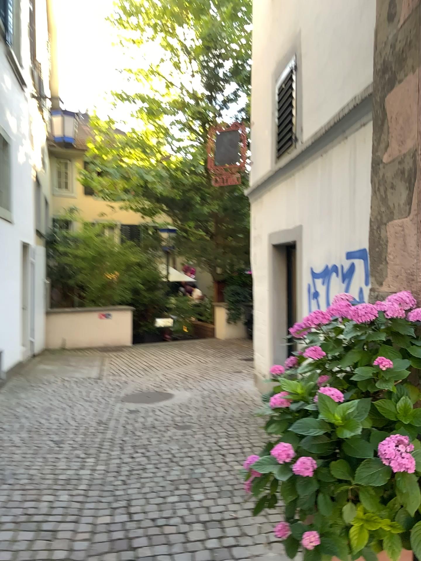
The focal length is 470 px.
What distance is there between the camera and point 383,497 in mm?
1620

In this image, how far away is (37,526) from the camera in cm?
271

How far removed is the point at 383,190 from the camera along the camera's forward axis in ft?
7.58

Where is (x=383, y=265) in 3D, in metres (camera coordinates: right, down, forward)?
(0.86, -0.05, 2.31)

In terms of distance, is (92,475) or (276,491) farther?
(92,475)

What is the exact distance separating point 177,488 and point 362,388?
1.94 metres

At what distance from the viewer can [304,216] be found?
184 inches

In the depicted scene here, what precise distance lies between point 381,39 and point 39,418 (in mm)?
4478

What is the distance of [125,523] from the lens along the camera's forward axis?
8.97 ft

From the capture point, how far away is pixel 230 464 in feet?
11.7

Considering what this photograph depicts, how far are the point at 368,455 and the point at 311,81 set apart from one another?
3.88 m

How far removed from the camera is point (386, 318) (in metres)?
1.71

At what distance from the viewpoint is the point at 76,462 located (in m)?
3.67

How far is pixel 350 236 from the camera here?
3.49 metres

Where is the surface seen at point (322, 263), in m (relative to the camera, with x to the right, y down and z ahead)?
(1.00, -0.10, 4.14)

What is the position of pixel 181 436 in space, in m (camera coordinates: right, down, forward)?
(-0.25, 1.49, 4.32)

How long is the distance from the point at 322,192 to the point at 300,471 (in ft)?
9.46

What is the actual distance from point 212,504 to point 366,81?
9.59ft

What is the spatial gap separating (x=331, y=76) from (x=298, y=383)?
296 centimetres

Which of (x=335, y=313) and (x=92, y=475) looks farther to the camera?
(x=92, y=475)
